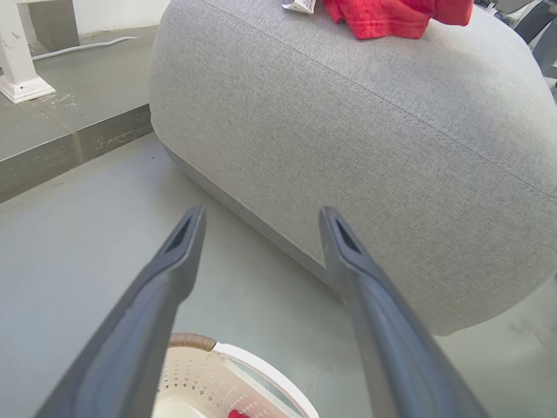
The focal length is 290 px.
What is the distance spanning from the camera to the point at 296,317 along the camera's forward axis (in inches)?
17.37

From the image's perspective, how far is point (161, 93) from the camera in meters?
0.373

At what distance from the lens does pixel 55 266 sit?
36.4 cm

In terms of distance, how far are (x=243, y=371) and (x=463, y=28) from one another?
1.665 feet

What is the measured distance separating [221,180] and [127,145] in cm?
28.0

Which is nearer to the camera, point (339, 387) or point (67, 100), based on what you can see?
point (339, 387)

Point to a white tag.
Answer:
(300, 4)

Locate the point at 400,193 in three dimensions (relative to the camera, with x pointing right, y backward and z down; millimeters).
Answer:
(116, -281, -16)

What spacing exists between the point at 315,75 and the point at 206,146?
17.1 cm

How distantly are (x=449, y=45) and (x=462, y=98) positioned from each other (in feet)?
0.351

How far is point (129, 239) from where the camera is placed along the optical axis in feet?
1.393

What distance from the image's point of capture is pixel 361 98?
0.271m

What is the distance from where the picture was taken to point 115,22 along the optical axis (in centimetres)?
69.4

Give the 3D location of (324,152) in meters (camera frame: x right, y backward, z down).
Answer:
(0.047, -0.295, -0.058)

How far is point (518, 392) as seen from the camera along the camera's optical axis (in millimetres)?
484

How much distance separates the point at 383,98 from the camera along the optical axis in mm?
269

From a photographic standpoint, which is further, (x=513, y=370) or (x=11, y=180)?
(x=513, y=370)

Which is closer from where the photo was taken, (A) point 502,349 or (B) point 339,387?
(B) point 339,387
